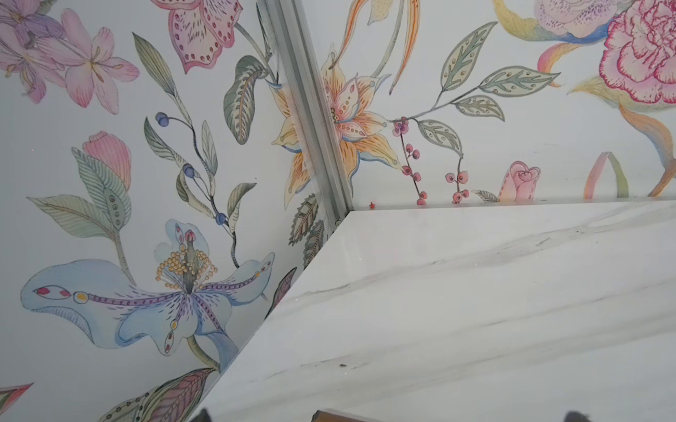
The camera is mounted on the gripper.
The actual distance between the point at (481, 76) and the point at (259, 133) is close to 0.29 m.
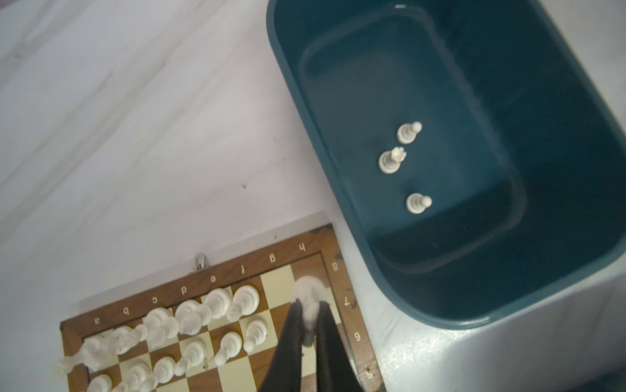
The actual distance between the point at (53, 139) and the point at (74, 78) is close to 0.06 m.
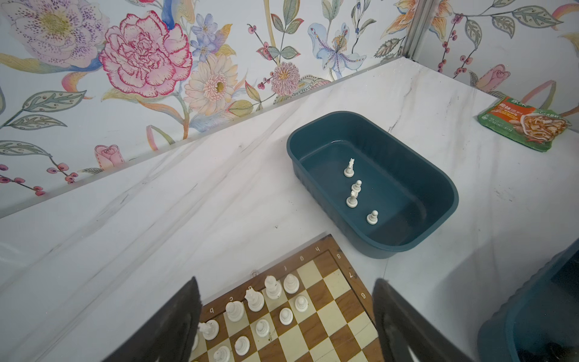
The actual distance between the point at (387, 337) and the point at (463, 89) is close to 0.67 m.
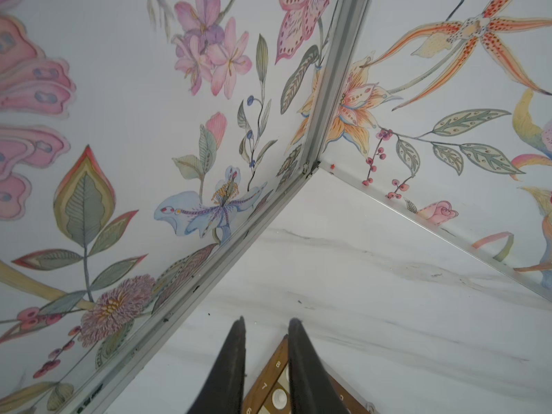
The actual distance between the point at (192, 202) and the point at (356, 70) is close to 0.36 m.
